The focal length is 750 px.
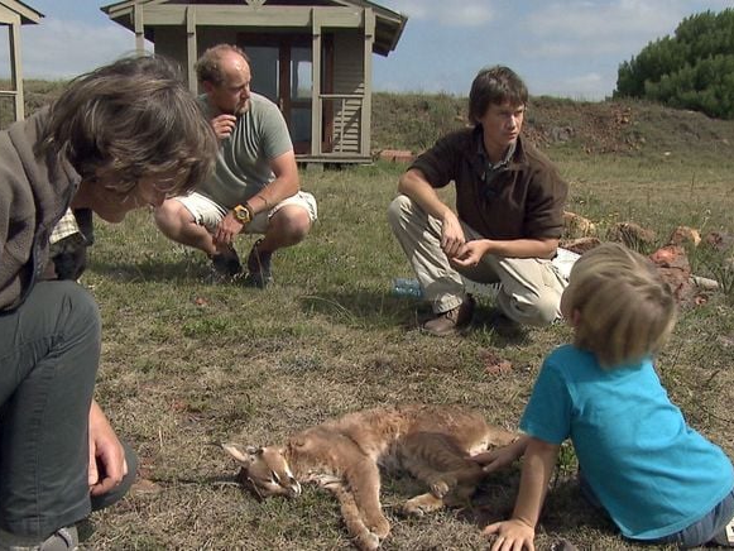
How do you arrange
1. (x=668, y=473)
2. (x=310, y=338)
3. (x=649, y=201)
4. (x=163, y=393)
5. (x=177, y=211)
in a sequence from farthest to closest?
(x=649, y=201) > (x=177, y=211) > (x=310, y=338) > (x=163, y=393) > (x=668, y=473)

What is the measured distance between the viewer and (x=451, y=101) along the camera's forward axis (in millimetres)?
25978

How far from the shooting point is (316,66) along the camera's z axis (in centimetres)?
1569

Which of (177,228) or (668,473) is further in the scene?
(177,228)

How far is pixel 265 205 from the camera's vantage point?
5.51 metres

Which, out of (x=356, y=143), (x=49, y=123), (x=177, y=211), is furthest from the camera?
(x=356, y=143)

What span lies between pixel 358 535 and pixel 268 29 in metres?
16.1

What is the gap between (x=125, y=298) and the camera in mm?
5065

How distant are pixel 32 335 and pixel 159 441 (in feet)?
4.16

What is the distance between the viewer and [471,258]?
4.36 metres

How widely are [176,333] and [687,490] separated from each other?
2986mm

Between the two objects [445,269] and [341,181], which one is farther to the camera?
[341,181]

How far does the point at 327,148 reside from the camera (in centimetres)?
1799

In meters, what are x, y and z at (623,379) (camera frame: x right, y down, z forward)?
(0.83, 0.34, 2.48)

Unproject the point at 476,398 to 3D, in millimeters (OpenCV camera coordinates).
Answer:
(546, 613, 3765)

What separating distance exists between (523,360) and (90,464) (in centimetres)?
258

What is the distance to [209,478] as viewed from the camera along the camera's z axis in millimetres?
2922

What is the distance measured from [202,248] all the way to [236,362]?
6.00ft

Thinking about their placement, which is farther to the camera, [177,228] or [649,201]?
[649,201]

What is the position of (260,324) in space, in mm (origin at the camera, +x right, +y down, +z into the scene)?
(-660, 302, 4661)

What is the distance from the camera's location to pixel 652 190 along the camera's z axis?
14837 mm

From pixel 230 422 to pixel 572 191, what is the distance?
11.1 metres

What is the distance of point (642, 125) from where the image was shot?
26515 millimetres
